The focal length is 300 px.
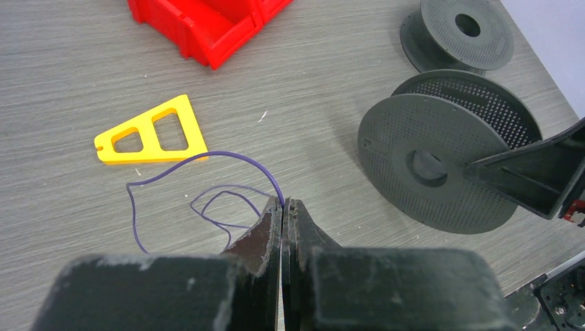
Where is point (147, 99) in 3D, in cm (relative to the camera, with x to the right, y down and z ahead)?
(-20.2, -9.3, 41.2)

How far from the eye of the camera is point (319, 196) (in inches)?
16.79

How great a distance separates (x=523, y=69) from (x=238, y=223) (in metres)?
0.696

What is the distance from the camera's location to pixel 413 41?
22.56 inches

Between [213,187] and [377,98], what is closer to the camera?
[213,187]

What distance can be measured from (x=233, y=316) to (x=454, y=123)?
0.316 m

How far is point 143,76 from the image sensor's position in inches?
16.63

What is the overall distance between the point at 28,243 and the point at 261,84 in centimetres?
35.1

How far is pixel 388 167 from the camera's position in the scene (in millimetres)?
395

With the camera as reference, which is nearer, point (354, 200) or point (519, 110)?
point (519, 110)

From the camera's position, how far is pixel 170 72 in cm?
43.5

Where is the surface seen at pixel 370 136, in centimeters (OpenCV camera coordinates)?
(10.1, -3.8, 38.7)

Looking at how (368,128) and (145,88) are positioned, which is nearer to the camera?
(368,128)

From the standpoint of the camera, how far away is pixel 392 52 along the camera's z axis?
0.564m

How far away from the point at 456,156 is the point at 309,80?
26.5 centimetres

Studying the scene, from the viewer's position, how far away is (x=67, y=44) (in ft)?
1.346

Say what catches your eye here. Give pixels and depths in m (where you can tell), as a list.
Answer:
- cable (227, 153)
- yellow triangle (151, 131): 0.382 m

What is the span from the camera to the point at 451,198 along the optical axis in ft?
1.154
